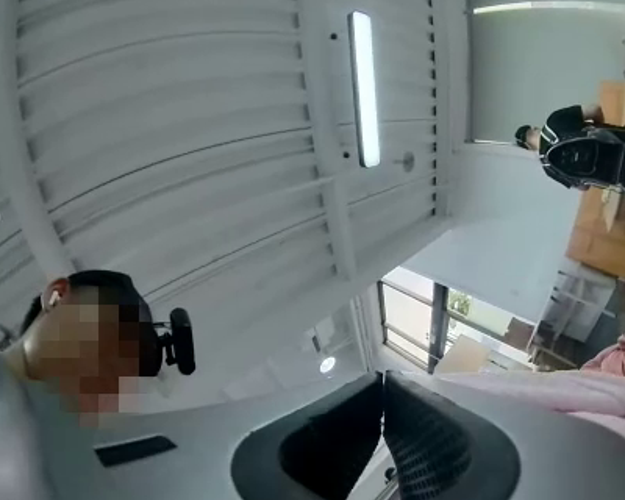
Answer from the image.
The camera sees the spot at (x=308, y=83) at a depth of 175.5 cm.
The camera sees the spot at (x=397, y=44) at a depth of 207.0 cm.
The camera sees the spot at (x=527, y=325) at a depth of 260.3 cm.
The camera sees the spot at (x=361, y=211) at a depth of 252.1 cm.
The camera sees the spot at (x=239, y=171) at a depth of 176.2 cm.
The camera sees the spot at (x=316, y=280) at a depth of 244.9 cm.
